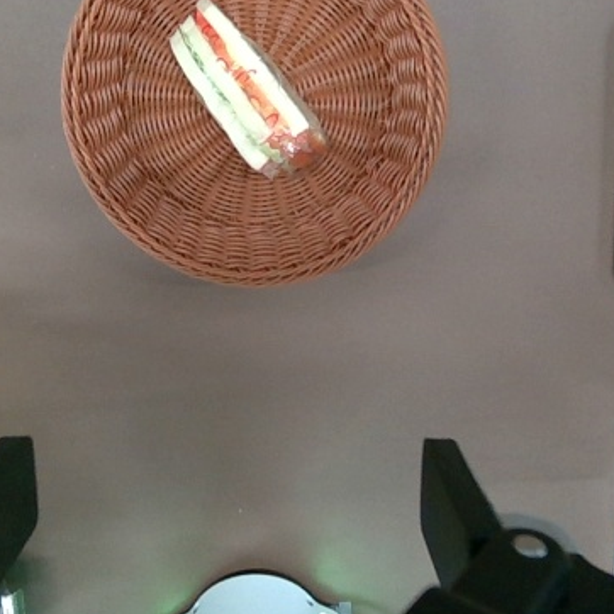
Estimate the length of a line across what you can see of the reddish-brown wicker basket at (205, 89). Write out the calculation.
Actual size ≈ 28.9 cm
Opposite edges: (63, 89), (446, 89)
Apparent size = 446 - 63 = 383 px
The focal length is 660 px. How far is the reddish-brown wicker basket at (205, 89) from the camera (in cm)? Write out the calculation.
Depth = focal length × actual size / apparent size = 660 × 28.9 / 383 = 49.8 cm
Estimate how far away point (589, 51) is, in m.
0.546
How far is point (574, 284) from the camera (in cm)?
61.1
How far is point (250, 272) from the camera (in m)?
0.545
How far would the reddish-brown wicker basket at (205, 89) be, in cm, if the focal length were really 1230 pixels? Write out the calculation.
Depth = focal length × actual size / apparent size = 1230 × 28.9 / 383 = 92.8 cm
